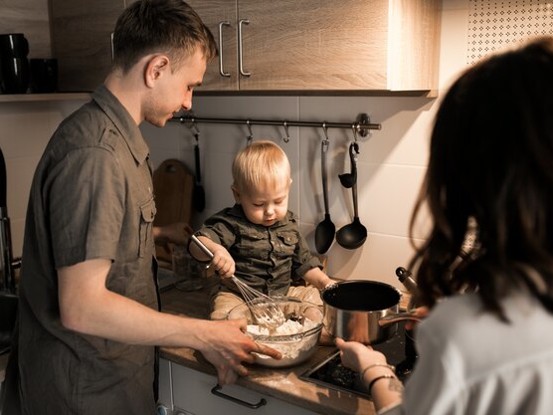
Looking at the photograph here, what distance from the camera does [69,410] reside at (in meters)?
1.29

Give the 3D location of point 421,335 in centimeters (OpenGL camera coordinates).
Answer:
(17, -15, -72)

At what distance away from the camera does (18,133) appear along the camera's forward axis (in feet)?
7.15

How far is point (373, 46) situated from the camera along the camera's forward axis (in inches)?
55.1

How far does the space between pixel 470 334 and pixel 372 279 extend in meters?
1.20

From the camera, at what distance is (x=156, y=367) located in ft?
4.96

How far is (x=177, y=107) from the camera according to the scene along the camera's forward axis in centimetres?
132

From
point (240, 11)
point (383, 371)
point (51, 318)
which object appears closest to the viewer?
point (383, 371)

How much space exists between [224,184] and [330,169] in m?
0.43

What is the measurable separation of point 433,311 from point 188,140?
63.3 inches

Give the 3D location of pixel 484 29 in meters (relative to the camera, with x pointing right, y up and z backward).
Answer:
(0.53, 0.45, -1.55)

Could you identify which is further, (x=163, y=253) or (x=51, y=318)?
(x=163, y=253)

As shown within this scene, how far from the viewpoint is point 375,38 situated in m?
1.39

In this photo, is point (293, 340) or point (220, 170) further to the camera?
point (220, 170)

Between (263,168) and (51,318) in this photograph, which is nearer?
(51,318)

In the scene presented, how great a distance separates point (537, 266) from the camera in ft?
2.14

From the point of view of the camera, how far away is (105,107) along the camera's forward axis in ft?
4.06

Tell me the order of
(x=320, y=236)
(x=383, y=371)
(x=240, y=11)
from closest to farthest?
(x=383, y=371) < (x=240, y=11) < (x=320, y=236)

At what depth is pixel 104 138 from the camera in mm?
1184

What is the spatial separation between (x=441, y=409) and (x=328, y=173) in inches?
48.9

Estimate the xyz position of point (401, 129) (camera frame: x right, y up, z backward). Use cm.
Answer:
(35, 22, -174)

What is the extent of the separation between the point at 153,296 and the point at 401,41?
821 millimetres

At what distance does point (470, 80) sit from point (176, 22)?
0.74 metres
